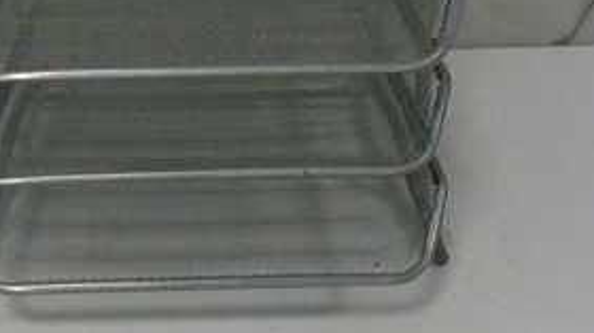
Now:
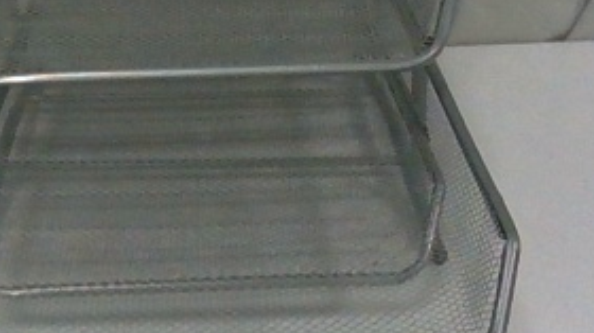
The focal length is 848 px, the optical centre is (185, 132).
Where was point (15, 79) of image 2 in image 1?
[20, 76]
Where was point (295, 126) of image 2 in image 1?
[298, 126]
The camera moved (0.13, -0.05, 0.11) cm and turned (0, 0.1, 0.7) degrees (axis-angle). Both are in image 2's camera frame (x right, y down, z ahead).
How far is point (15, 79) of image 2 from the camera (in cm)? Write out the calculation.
Same point in image 1: (20, 76)
Lens distortion: small
Corrected for the turn = (20, 76) rotated by (0, -0.1, -0.7) degrees = (18, 78)
Parallax in x = 18 - 15 = 3 px, too small to triangulate
Estimated depth ≈ 39.4 cm
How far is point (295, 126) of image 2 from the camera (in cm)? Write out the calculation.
Same point in image 1: (298, 126)
Lens distortion: small
Corrected for the turn = (298, 126) rotated by (0, -0.1, -0.7) degrees = (296, 125)
Parallax in x = 296 - 295 = 1 px, too small to triangulate
Estimated depth ≈ 64.6 cm
